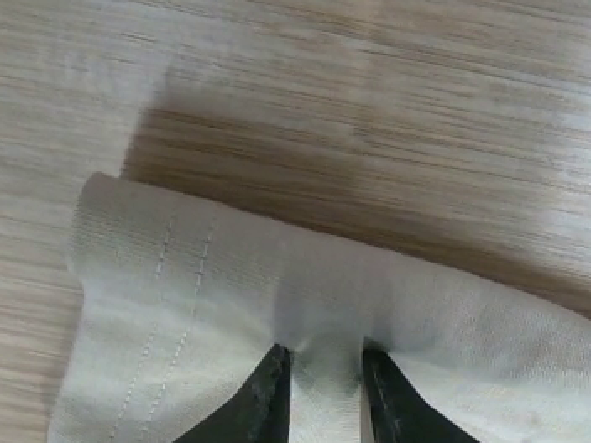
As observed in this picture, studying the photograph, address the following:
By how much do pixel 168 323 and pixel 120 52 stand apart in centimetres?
6.1

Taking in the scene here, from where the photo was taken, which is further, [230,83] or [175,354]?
[175,354]

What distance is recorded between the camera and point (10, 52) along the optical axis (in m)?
0.12

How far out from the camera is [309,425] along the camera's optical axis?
16.2cm

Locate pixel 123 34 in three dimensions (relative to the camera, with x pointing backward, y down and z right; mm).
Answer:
(-117, -31, -29)

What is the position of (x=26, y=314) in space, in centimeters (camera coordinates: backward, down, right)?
(-15.6, 2.2, -6.2)

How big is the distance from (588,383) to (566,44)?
7.6cm

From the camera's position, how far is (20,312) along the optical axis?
156 millimetres

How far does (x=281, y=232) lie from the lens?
13.2cm

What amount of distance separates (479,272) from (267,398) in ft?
0.17

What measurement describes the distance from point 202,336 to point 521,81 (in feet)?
0.29

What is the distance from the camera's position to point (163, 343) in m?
0.15

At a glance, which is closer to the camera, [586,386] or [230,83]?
[230,83]

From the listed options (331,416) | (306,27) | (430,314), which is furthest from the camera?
(331,416)

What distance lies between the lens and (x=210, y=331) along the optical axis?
150mm

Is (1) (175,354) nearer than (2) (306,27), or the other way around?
(2) (306,27)

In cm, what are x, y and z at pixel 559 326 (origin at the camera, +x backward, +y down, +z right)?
(-13.3, 2.2, 5.6)

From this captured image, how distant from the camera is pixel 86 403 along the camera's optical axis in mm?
168

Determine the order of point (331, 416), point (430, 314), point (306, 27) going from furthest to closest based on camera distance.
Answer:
point (331, 416)
point (430, 314)
point (306, 27)

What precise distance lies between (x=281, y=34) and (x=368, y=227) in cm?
4.0

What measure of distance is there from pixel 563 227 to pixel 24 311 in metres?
0.12

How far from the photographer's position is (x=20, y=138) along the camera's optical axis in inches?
5.16

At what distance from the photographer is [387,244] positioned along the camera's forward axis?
13.2 centimetres
